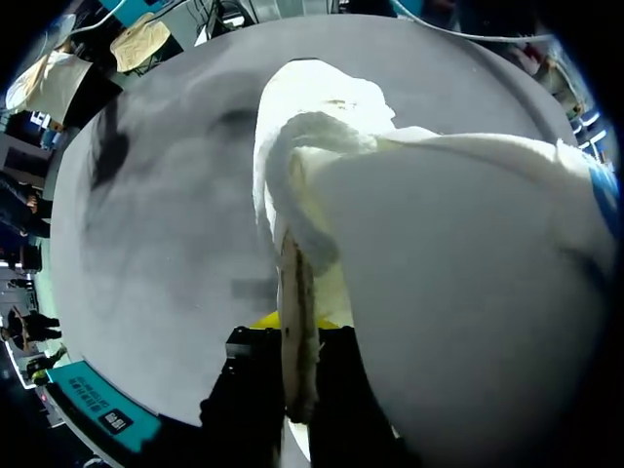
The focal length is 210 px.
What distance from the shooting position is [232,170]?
0.556ft

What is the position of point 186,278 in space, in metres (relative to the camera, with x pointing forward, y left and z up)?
(0.166, 0.109, -0.042)

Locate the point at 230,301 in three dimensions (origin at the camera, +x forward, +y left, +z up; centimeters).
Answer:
(15.9, 6.2, -5.7)

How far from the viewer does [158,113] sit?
0.194m

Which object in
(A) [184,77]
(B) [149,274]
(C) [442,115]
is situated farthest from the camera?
(A) [184,77]

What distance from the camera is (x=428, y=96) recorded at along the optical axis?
0.155m

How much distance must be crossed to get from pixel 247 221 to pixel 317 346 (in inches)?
4.62

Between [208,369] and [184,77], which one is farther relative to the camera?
[184,77]

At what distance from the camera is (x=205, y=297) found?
0.532ft

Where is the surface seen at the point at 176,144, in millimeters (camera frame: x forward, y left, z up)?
(182, 142, 99)

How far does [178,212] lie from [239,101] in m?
0.129

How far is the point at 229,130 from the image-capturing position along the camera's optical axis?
17.5 centimetres

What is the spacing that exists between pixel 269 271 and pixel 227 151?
4.55 inches

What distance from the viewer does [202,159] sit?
17.5cm

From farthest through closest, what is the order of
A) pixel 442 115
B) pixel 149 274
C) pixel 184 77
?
pixel 184 77, pixel 149 274, pixel 442 115

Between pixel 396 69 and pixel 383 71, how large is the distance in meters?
0.019

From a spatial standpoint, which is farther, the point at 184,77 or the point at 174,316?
the point at 184,77

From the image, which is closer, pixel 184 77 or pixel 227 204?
pixel 227 204

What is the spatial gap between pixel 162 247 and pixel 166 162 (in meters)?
0.094

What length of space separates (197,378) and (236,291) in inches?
4.78

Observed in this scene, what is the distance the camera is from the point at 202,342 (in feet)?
0.522

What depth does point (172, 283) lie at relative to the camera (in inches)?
6.60

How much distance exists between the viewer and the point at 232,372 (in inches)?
2.40
